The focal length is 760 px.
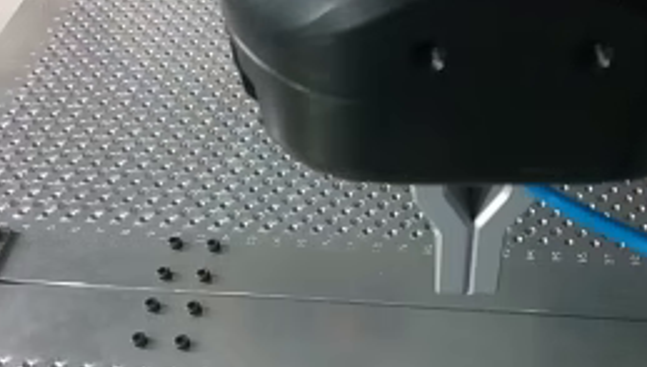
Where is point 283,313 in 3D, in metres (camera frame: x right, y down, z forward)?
(-0.029, 0.094, 0.552)

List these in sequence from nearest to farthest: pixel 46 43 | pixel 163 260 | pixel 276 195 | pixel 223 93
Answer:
1. pixel 163 260
2. pixel 276 195
3. pixel 223 93
4. pixel 46 43

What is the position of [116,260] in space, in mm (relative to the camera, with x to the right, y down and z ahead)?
(-158, 60, 601)

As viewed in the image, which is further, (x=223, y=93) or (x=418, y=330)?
(x=223, y=93)

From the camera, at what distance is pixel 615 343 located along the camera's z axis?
50.8 cm

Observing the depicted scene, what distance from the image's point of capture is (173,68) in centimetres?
77.4

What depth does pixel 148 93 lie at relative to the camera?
2.450 ft

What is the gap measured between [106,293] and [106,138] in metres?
0.177

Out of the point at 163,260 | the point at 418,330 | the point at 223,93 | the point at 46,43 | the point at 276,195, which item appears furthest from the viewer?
the point at 46,43

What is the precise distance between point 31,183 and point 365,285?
304mm

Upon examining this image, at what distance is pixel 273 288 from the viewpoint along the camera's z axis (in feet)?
1.868

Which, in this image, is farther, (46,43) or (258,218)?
(46,43)

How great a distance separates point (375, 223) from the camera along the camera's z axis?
23.92 inches

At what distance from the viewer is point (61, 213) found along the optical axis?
643 mm

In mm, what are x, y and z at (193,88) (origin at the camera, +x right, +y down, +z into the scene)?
(-121, -89, 748)

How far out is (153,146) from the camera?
2.276 ft

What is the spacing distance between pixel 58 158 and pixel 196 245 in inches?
6.65

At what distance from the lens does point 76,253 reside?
2.002 feet

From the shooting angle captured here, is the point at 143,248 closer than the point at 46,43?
Yes

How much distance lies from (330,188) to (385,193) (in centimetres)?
4.6

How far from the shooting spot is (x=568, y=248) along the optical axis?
0.572 meters

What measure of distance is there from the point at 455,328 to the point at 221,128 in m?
0.296

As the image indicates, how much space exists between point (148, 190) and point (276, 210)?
0.364 ft
